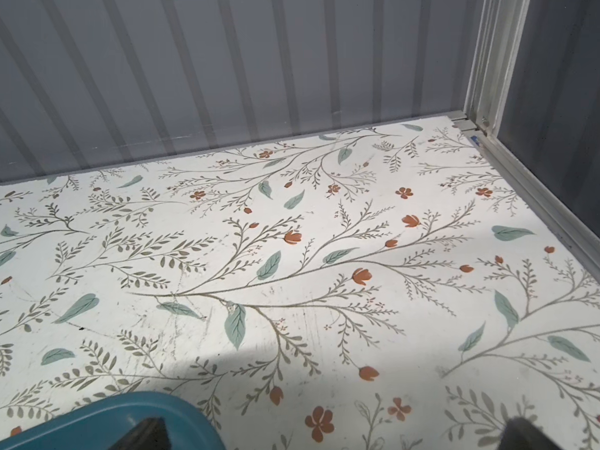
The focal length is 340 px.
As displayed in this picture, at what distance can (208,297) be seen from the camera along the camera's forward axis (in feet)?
0.890

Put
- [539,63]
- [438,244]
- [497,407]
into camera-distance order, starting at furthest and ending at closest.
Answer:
1. [539,63]
2. [438,244]
3. [497,407]

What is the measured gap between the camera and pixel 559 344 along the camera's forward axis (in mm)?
196

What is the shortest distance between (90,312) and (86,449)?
151mm

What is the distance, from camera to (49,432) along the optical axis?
0.476 ft

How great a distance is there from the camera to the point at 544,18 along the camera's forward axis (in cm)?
34.0

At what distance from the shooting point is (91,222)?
36.6cm

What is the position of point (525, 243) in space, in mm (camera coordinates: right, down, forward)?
(183, 14, 259)

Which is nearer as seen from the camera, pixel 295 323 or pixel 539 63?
pixel 295 323

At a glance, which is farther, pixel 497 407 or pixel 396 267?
pixel 396 267

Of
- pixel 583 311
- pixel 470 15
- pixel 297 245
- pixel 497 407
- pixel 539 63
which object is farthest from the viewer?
pixel 470 15

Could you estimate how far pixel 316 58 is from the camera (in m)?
0.425

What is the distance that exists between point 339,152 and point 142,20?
247 mm

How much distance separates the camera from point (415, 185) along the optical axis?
33.5 cm

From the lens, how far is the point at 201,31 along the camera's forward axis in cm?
40.3

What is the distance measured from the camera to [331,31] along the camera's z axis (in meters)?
0.408

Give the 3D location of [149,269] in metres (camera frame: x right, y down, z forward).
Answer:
(-0.125, 0.036, 0.304)

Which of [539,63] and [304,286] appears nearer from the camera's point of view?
[304,286]

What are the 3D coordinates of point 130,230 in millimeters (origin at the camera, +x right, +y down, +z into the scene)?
(-160, 6, 347)

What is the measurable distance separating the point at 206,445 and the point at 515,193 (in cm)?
31.2

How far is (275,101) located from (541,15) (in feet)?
1.016

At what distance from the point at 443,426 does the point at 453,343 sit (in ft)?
0.164

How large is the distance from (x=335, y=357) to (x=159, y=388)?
112 millimetres
